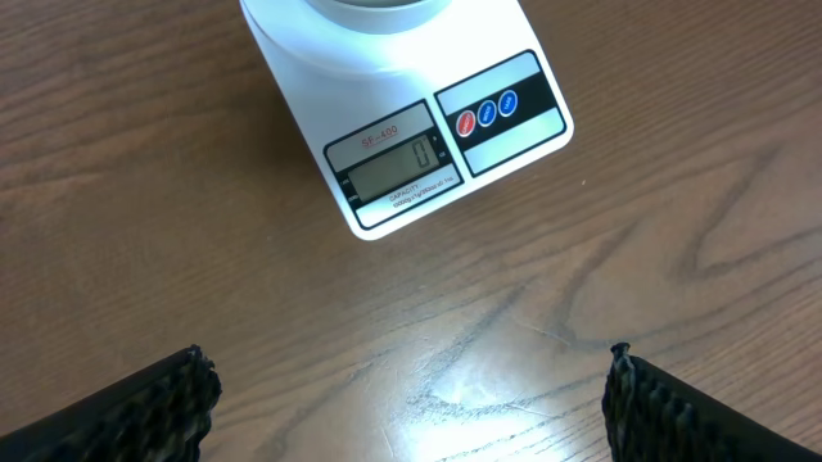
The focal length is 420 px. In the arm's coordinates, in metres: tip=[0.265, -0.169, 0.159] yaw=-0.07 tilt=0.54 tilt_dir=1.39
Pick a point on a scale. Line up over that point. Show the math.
Scale: at (415, 77)
Going straight down, the gripper lands at: (395, 306)
Offset right in the picture ≈ 0.010 m
Offset up in the picture ≈ 0.135 m
Picture right, in the arm's axes = (cos(yaw), sin(yaw)) = (cos(-0.07), sin(-0.07)) = (0.998, -0.070)
Picture up, in the arm's axes = (-sin(yaw), cos(yaw)) = (0.070, 0.998)
Move = offset right × picture right + offset up × picture up = 0.010 × (0.998, -0.070) + 0.135 × (0.070, 0.998) = (0.019, 0.134) m
Target = tip + move = (0.265, -0.169) + (0.019, 0.134) = (0.284, -0.035) m
Length of the move = √(0.019² + 0.134²) = 0.135 m
Lined up before moving (within 0.02 m)? 0.135 ≥ 0.02, so no
